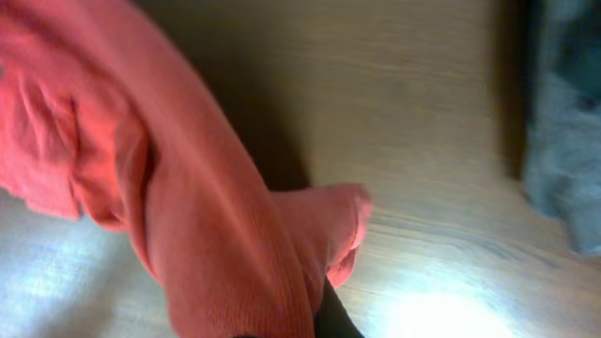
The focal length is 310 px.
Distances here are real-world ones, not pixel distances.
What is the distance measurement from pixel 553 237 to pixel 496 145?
0.113 meters

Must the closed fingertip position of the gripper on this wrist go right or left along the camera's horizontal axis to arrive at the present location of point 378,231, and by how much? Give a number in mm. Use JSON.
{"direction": "right", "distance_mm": 91}

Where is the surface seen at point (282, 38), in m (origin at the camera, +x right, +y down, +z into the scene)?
(-0.017, -0.145, 0.338)

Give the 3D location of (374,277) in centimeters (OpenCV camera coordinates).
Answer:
(8.7, 12.4, 34.4)

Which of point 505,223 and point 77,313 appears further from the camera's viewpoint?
point 77,313

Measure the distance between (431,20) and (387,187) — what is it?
0.182 metres

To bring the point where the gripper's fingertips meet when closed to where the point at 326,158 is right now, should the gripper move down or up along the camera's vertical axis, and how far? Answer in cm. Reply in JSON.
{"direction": "up", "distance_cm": 4.6}

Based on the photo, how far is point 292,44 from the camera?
0.337 metres

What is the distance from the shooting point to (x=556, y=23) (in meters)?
0.245

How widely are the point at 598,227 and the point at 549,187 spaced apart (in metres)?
0.043

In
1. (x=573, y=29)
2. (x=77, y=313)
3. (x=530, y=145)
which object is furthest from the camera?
(x=77, y=313)

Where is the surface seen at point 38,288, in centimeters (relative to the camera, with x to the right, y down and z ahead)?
(-34.6, 16.1, 40.4)

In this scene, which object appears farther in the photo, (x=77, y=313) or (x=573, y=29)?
(x=77, y=313)

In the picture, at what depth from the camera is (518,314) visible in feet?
1.072

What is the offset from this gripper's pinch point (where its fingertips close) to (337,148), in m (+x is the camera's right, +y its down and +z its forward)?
(0.044, -0.056, 0.244)

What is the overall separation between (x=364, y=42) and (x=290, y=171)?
0.162 metres

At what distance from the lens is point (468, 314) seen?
334 mm

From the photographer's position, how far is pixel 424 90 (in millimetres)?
322

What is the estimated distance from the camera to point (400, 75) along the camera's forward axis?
0.325 meters

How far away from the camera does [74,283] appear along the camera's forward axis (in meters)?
0.396

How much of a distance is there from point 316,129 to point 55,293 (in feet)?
1.335

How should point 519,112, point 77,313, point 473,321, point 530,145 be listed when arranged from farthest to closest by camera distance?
point 77,313 → point 473,321 → point 519,112 → point 530,145

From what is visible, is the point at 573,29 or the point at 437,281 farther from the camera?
the point at 437,281

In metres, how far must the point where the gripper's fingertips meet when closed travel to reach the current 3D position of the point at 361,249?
0.265

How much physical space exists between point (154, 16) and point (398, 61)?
28.5cm

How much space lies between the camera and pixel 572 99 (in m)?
0.242

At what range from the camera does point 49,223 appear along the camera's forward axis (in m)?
0.395
